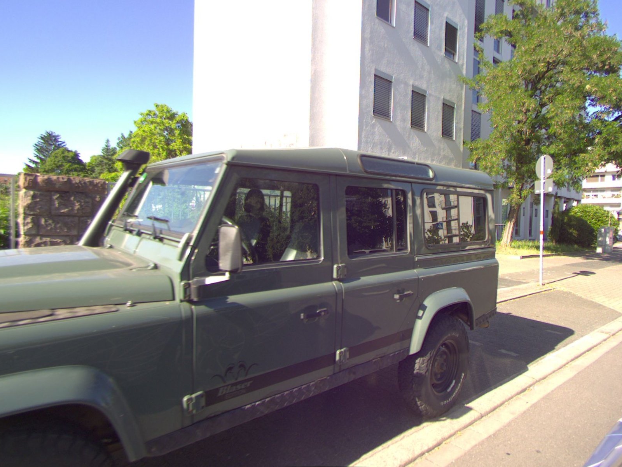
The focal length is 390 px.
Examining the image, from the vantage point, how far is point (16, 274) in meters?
1.69

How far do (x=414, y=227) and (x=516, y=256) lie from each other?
51.2ft

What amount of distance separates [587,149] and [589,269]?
452 centimetres

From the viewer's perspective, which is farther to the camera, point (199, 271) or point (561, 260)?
point (561, 260)

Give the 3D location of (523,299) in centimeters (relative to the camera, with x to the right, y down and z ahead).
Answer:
(430, 128, 770)

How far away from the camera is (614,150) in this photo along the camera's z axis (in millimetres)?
13349

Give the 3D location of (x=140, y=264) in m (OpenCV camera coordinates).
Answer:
(-0.87, 0.15, 1.99)

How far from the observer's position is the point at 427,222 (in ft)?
9.84

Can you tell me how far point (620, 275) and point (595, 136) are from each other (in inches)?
215

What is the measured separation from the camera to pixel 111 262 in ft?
6.27

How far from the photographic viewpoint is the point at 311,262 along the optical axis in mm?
3441

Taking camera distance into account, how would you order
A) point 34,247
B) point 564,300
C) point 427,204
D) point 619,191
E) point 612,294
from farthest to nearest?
point 619,191, point 612,294, point 564,300, point 427,204, point 34,247

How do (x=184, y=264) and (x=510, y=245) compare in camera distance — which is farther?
(x=510, y=245)

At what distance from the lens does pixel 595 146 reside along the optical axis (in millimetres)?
13939

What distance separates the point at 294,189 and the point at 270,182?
566 mm

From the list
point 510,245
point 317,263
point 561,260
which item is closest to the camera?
point 317,263

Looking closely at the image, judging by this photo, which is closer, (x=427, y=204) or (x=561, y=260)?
(x=427, y=204)

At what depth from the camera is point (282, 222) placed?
231cm

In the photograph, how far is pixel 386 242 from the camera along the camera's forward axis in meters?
2.94

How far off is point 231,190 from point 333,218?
0.70 meters

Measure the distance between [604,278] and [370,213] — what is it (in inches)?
443

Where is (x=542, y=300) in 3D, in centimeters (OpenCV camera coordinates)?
(470, 130, 772)

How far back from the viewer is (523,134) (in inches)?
680
